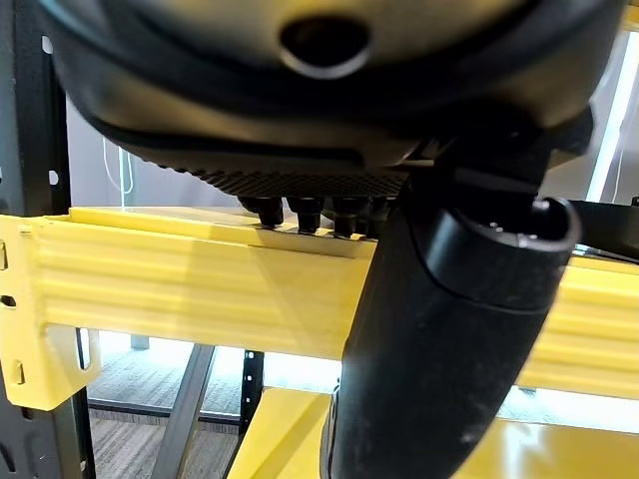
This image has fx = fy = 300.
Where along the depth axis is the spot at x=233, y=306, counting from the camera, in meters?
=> about 0.139 meters
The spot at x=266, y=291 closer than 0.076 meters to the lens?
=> no
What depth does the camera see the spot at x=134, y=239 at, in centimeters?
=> about 13.5 centimeters
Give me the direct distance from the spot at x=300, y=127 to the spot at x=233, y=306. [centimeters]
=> about 10.4 centimeters
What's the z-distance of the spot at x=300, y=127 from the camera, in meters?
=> about 0.055 meters
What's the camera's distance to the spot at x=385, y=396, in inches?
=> about 3.0 inches
